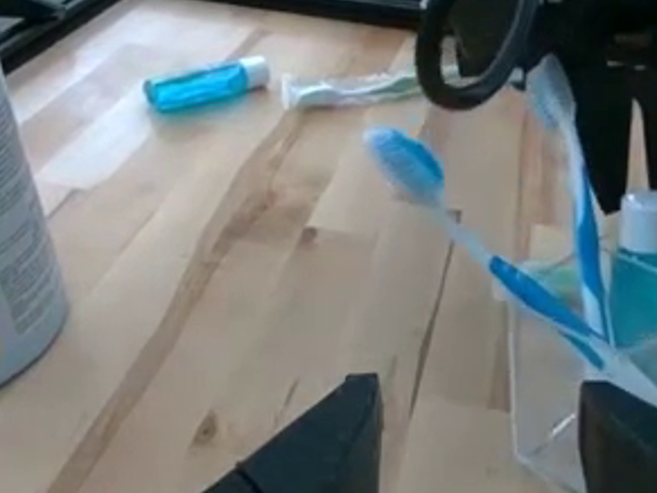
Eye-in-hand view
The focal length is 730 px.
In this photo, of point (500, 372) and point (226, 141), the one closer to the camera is point (500, 372).
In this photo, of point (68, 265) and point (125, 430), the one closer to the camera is point (125, 430).
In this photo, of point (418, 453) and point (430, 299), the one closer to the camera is point (418, 453).
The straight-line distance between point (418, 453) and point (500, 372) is 64 millimetres.
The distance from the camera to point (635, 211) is 299 millimetres.
